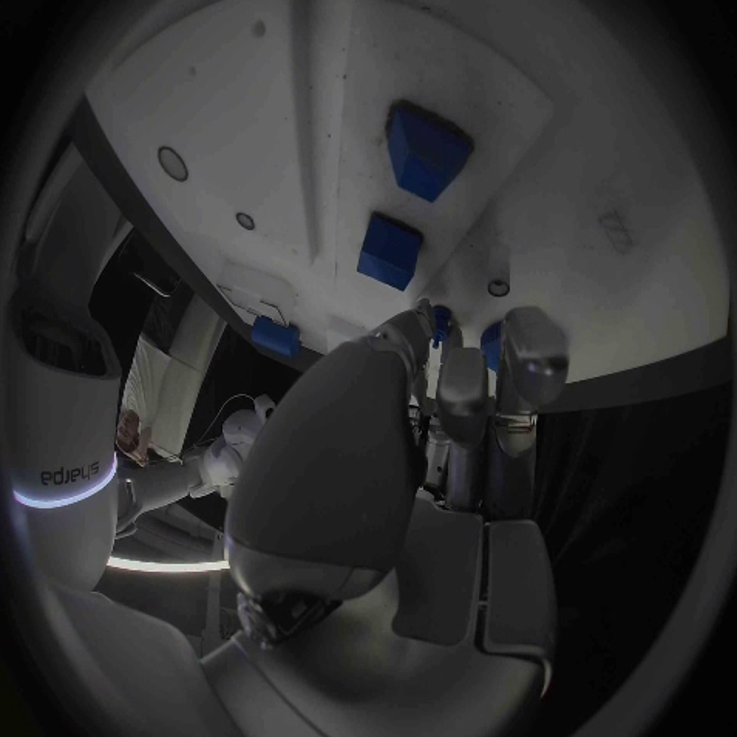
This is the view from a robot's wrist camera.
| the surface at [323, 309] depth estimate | 18.9 centimetres. |
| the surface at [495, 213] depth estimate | 6.2 centimetres. |
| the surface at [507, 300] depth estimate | 9.7 centimetres. |
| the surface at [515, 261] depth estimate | 7.5 centimetres. |
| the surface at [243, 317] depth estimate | 30.2 centimetres. |
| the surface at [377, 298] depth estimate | 13.2 centimetres. |
